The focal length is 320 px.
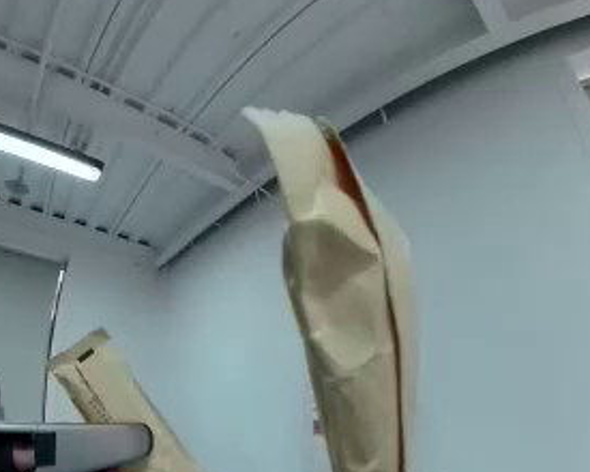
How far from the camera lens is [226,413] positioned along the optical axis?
2.131 metres

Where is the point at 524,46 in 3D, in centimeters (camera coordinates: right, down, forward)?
(105.0, -102.4, 130.9)

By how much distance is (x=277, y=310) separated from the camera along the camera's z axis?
2.011 m

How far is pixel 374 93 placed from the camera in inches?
66.90

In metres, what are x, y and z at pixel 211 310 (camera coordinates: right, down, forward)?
(-0.713, 0.594, 2.723)

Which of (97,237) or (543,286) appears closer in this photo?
(543,286)

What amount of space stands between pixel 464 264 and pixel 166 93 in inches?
77.69

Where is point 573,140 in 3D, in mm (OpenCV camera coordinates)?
(1022, -435, 967)

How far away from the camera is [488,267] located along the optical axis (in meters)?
1.060

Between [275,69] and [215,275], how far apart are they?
1.696 m

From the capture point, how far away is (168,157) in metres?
2.224

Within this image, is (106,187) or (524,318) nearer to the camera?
(524,318)

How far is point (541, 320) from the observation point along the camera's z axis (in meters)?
0.830

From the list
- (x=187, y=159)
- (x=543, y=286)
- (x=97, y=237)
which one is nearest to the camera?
(x=543, y=286)

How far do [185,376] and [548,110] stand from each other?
126.56 inches

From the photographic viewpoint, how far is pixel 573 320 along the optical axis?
2.457 ft

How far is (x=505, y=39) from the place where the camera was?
1255mm

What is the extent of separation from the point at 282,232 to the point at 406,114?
42.47 inches

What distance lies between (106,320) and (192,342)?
43.02 inches

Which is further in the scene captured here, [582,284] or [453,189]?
[453,189]

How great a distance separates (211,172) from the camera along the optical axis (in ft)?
7.642

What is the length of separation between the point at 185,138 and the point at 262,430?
6.399 ft

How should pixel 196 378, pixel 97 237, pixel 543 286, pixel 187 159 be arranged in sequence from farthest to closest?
pixel 97 237
pixel 196 378
pixel 187 159
pixel 543 286
